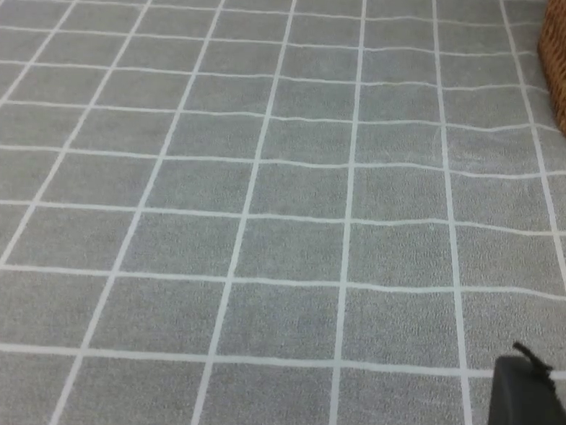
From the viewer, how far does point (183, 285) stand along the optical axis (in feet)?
0.907

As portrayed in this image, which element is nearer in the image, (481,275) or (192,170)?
(481,275)

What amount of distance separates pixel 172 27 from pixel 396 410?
29.6cm

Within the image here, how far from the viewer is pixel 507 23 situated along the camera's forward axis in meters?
0.429

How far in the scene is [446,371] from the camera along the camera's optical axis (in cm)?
24.1

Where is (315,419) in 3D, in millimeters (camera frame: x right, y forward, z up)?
(11, 230, -74)

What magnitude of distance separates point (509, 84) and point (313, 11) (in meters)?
0.143

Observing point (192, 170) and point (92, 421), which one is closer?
point (92, 421)

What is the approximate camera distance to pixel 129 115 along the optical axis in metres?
0.363

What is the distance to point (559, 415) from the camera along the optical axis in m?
0.087

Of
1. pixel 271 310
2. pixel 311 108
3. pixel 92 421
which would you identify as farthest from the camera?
pixel 311 108

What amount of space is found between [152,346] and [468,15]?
1.029 ft

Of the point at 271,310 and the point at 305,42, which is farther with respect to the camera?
the point at 305,42

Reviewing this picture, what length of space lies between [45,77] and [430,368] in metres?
0.277

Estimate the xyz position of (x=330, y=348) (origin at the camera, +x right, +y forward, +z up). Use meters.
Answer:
(0.018, 0.251, -0.053)

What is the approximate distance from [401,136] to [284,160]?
2.53 inches

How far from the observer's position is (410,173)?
322mm

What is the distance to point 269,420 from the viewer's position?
231mm

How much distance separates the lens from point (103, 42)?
1.369ft

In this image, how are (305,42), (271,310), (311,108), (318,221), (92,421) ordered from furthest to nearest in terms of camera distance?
1. (305,42)
2. (311,108)
3. (318,221)
4. (271,310)
5. (92,421)

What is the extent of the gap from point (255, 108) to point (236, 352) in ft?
0.522

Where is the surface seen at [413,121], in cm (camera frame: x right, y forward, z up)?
(7.1, 35.3, 5.0)

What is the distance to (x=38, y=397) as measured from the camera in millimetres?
242
